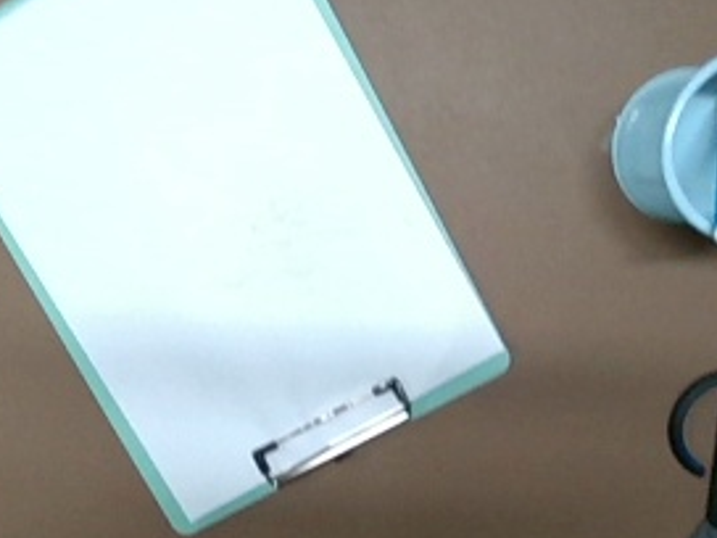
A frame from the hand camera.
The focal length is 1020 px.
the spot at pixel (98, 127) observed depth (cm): 57.1
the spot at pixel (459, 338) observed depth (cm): 58.1
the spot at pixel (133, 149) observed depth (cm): 57.2
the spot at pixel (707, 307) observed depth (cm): 58.5
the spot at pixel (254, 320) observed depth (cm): 58.0
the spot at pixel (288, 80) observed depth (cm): 57.1
